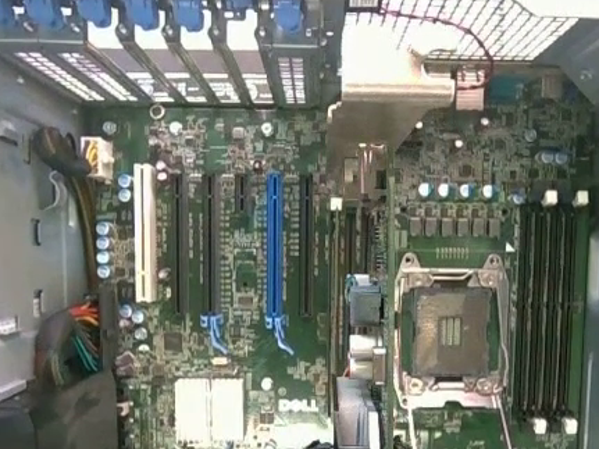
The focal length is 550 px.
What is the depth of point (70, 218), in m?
0.333
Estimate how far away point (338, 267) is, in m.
0.355
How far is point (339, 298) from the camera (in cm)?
35.7
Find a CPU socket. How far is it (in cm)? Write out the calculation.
Location: (449, 353)
Edges: (450, 268), (450, 401)
Apparent size = 401 − 268 = 133 px
True size ≈ 8.6 cm
Depth = focal length × true size ÷ apparent size = 550 × 8.6 ÷ 133 = 35.6 cm
